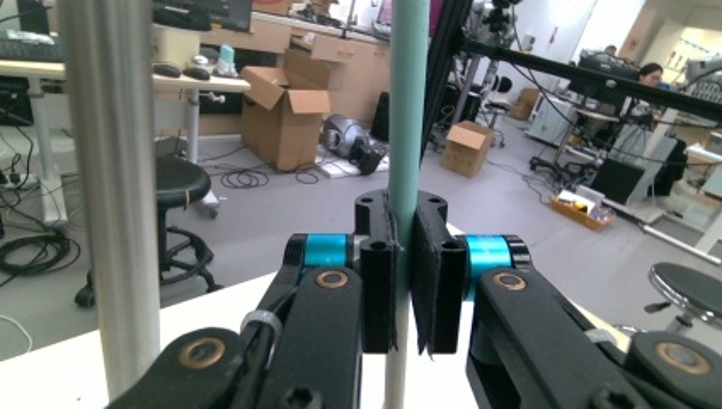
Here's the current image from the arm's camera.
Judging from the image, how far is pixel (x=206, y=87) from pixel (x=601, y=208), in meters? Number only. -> 2.83
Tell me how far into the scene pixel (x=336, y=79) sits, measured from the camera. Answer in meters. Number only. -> 2.90
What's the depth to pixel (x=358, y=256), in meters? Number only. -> 0.08
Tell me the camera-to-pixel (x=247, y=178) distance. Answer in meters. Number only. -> 2.18
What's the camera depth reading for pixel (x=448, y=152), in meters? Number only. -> 3.05
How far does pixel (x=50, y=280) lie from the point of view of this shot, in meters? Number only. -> 1.23
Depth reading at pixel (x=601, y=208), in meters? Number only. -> 2.79
